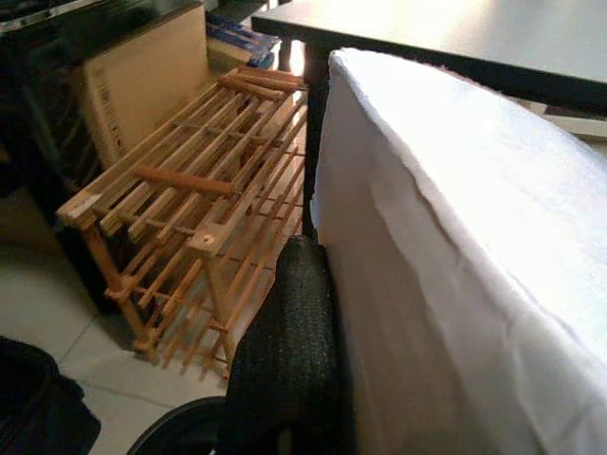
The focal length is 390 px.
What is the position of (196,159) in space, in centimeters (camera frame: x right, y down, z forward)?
(-16.8, -10.4, 62.0)

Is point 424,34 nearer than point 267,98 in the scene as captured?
Yes

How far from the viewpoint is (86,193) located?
1.799 feet

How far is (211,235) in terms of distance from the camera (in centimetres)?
48.9

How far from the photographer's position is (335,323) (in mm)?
74

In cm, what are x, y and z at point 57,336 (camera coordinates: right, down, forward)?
(-54.1, 25.1, 85.0)

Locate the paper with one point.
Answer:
(447, 285)

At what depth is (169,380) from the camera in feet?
2.583

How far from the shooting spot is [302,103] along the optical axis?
789 mm

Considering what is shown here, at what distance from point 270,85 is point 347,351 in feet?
2.706

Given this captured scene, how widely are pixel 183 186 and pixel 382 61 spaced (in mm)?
489

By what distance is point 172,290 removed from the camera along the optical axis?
0.743 m

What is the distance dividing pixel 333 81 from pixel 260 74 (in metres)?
0.818

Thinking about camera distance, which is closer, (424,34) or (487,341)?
(487,341)

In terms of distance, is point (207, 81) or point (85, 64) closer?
point (85, 64)

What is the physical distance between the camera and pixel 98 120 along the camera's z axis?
1.936 feet

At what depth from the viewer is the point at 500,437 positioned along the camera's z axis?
48mm

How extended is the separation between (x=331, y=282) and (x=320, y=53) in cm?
34.7
